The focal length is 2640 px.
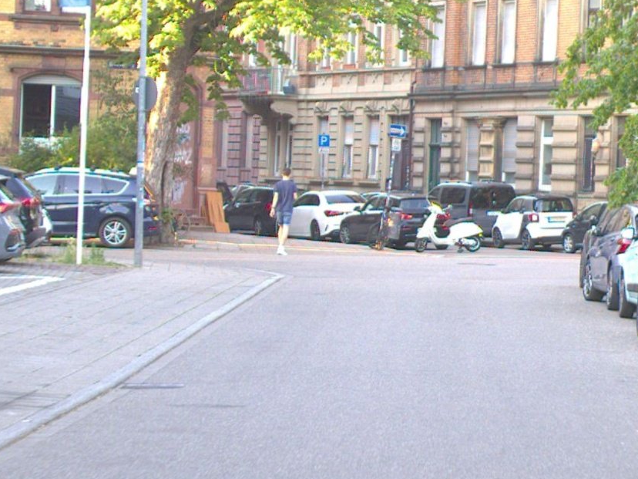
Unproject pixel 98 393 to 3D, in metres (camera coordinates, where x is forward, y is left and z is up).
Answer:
(19.75, 1.64, -1.14)

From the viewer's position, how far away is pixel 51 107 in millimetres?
72462

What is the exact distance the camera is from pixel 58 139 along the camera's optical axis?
6262 centimetres

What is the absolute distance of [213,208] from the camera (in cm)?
6053

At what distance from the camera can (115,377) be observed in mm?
21425

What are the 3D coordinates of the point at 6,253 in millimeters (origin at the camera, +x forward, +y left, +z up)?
(38226, 4482, -195)

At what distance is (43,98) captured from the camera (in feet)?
226

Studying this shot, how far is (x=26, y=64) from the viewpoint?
6887 cm

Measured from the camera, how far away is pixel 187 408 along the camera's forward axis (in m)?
18.6

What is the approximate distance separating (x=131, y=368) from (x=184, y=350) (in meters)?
2.23

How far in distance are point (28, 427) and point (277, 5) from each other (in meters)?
40.9

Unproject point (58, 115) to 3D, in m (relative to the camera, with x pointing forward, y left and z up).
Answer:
(74.76, 7.30, 3.47)

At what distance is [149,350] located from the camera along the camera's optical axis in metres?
24.3

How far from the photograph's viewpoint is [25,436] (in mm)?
16335
